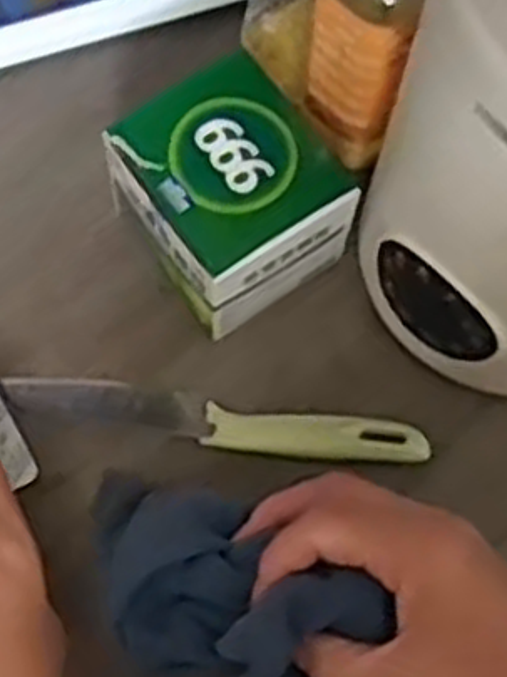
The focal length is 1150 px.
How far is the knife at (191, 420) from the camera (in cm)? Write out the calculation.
Opposite edges: (5, 393), (433, 453)
Physical size across the line of sight ≈ 20.3 cm
Size in the image = √((433 - 5)² + (453 - 393)²) = 432 px
Depth = focal length · physical size / size in the image = 1150 · 20.3 / 432 = 54.0 cm
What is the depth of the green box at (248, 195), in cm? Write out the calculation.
Opposite edges: (171, 87), (304, 283)
Physical size across the line of sight ≈ 10.8 cm
Size in the image = √((304 - 171)² + (283 - 87)²) = 237 px
Depth = focal length · physical size / size in the image = 1150 · 10.8 / 237 = 52.4 cm
